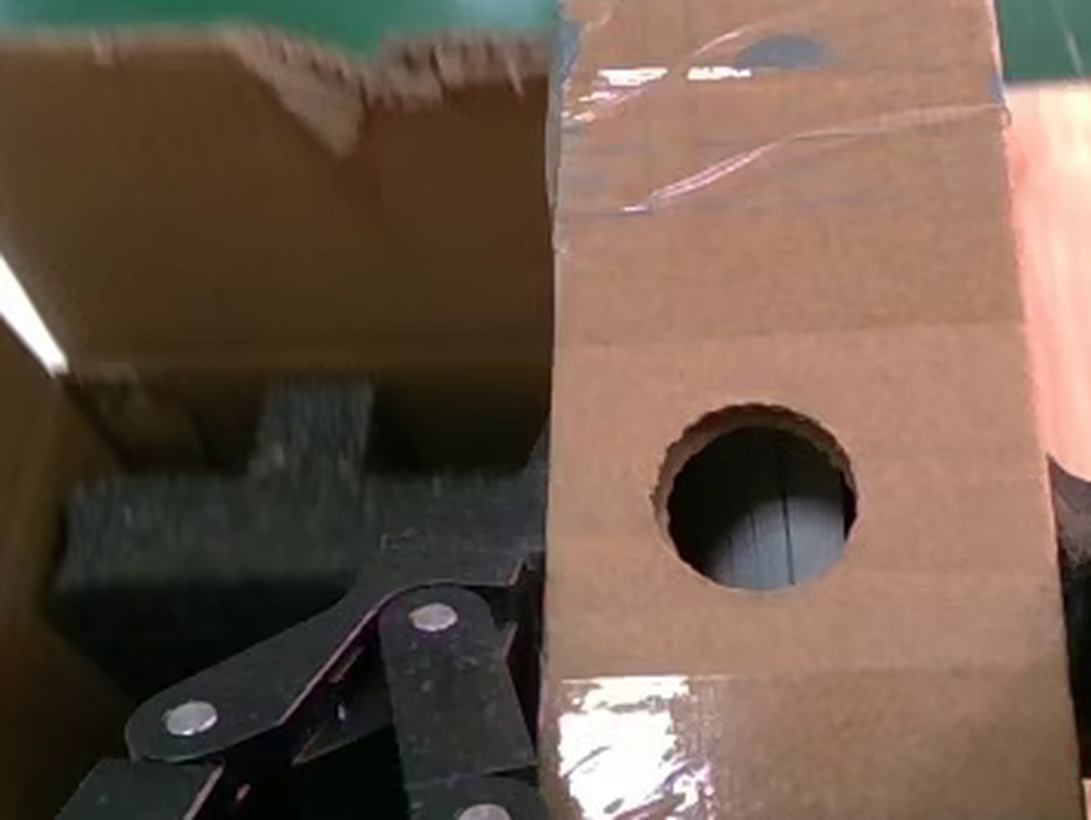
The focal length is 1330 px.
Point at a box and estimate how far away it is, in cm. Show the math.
Pixel: (778, 260)
Edges: (555, 435), (1037, 430)
Size in pixels = √((1037 − 555)² + (435 − 430)²) = 482 px
True size ≈ 4.8 cm
Distance from the camera = focal length × true size ÷ size in pixels = 1330 × 4.8 ÷ 482 = 13.2 cm
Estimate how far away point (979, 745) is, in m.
0.123
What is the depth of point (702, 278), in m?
0.137
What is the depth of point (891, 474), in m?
0.131
